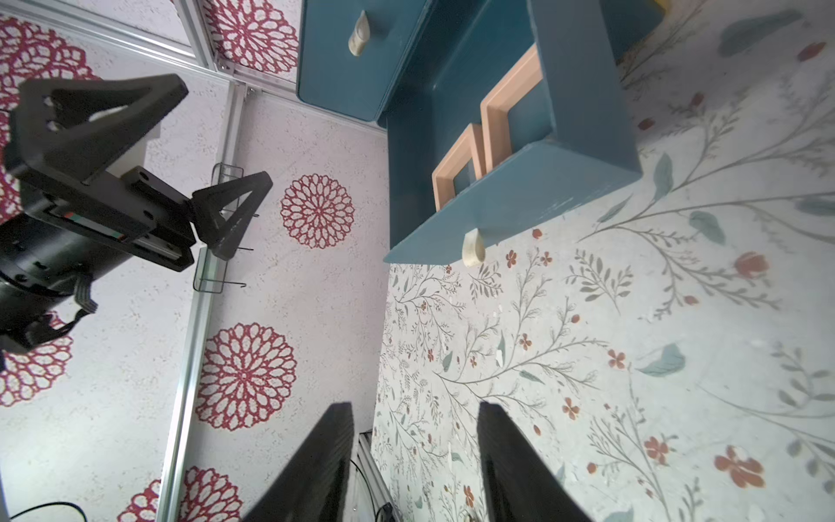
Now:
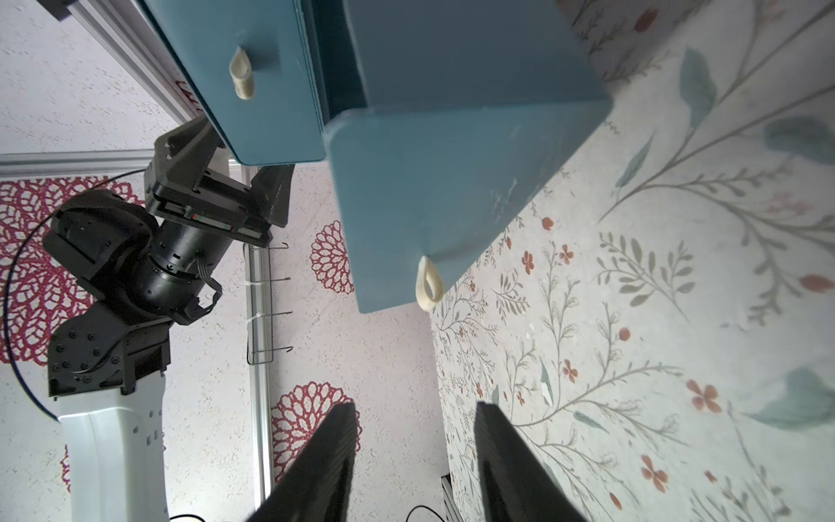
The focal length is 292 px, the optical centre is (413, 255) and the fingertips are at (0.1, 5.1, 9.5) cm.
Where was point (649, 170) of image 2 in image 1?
[622, 217]
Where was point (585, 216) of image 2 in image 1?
[569, 236]
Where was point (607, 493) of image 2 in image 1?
[532, 426]
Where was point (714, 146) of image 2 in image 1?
[663, 214]
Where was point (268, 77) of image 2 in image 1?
[373, 45]
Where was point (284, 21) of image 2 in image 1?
[409, 9]
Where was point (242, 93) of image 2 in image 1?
[355, 50]
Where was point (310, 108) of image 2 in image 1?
[386, 78]
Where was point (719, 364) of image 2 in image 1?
[630, 340]
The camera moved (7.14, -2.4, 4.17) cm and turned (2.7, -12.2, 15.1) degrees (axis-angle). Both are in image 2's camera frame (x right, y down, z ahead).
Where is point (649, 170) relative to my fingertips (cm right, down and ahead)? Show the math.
Match in image 1: (622, 217)
Lens distortion: small
Corrected for the turn = (622, 217) rotated by (-2.7, 12.2, -15.1) degrees = (711, 152)
Shift in x = 711 - 649 = 62 px
Pixels from centre = 711 - 413 = 298 px
Depth = (focal length * move right - pixels from centre * move ahead) / shift = (292 * 7.14 - 298 * 4.17) / 62 = (2084.88 - 1242.66) / 62 = 842.22 / 62 = 13.6 cm
Right of the camera ≈ 11.0 cm
Down from the camera ≈ -3.7 cm
From the fingertips = (right, down, depth) - fingertips = (11.0, -3.7, 13.6) - (0.1, 5.1, 9.5) = (10.9, -8.8, 4.1) cm
If I closed now, would that point be between the fingertips? no
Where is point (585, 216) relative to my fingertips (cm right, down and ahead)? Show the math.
Match in image 1: (569, 236)
Lens distortion: small
Corrected for the turn = (569, 236) rotated by (-2.7, 12.2, -15.1) degrees = (648, 193)
Shift in x = 648 - 585 = 63 px
Pixels from centre = 648 - 413 = 235 px
Depth = (focal length * move right - pixels from centre * move ahead) / shift = (292 * 7.14 - 235 * 4.17) / 63 = (2084.88 - 979.95) / 63 = 1104.93 / 63 = 17.5 cm
Right of the camera = (x - centre x) * depth / focal length = (585 - 413) * 17.5 / 292 = 10.3 cm
Down from the camera = (y - centre y) * depth / focal length = (216 - 255) * 17.5 / 292 = -2.3 cm
From the fingertips = (right, down, depth) - fingertips = (10.3, -2.3, 17.5) - (0.1, 5.1, 9.5) = (10.2, -7.4, 8.0) cm
If I closed now, would that point be between the fingertips? no
